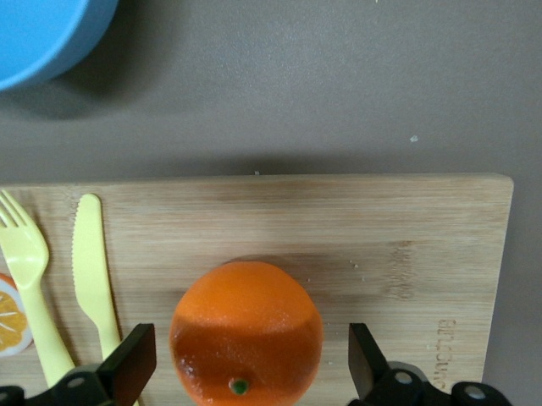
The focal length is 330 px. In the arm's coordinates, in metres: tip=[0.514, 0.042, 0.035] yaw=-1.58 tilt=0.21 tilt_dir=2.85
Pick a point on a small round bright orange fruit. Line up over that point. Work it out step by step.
Small round bright orange fruit: at (245, 329)
Going straight down, the gripper lands at: (253, 330)
Offset right in the picture ≈ 0.000 m
Offset up in the picture ≈ 0.015 m
Picture right, in the arm's axes = (cos(yaw), sin(yaw)) = (cos(-1.58), sin(-1.58)) = (-0.009, -1.000)
Picture up, in the arm's axes = (-sin(yaw), cos(yaw)) = (1.000, -0.009)
Move = offset right × picture right + offset up × picture up = 0.000 × (-0.009, -1.000) + 0.015 × (1.000, -0.009) = (0.015, 0.000) m
New position = tip + move = (0.514, 0.042) + (0.015, 0.000) = (0.529, 0.042) m
Length of the move = √(0.015² + 0.000²) = 0.015 m
Already lined up (within 0.02 m)? 0.015 < 0.02, so yes
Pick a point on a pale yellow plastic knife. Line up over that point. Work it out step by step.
Pale yellow plastic knife: at (93, 271)
Going straight down, the gripper lands at: (253, 330)
Offset right in the picture ≈ -0.095 m
Offset up in the picture ≈ 0.019 m
Picture right, in the arm's axes = (cos(yaw), sin(yaw)) = (cos(-1.58), sin(-1.58)) = (-0.009, -1.000)
Picture up, in the arm's axes = (-sin(yaw), cos(yaw)) = (1.000, -0.009)
Move = offset right × picture right + offset up × picture up = -0.095 × (-0.009, -1.000) + 0.019 × (1.000, -0.009) = (0.020, 0.095) m
New position = tip + move = (0.514, 0.042) + (0.020, 0.095) = (0.534, 0.137) m
Length of the move = √(0.020² + 0.095²) = 0.097 m
Already lined up (within 0.02 m)? 0.097 ≥ 0.02, so no
